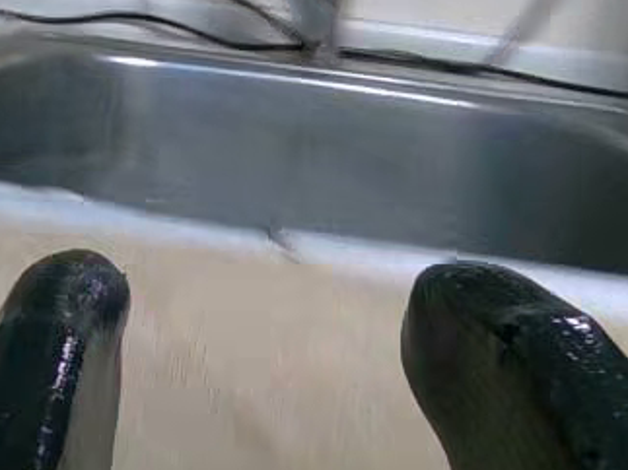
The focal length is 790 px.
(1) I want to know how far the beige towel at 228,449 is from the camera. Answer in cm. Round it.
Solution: That's 19 cm.
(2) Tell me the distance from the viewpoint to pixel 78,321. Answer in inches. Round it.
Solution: 3 in or so.
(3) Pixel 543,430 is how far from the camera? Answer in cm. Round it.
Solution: Somewhere near 7 cm.
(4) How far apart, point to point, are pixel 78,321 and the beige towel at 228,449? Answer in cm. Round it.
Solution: Roughly 13 cm in a straight line.
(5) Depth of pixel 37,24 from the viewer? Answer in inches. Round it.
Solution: Maybe 27 in.
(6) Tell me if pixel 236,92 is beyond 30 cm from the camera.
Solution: Yes.
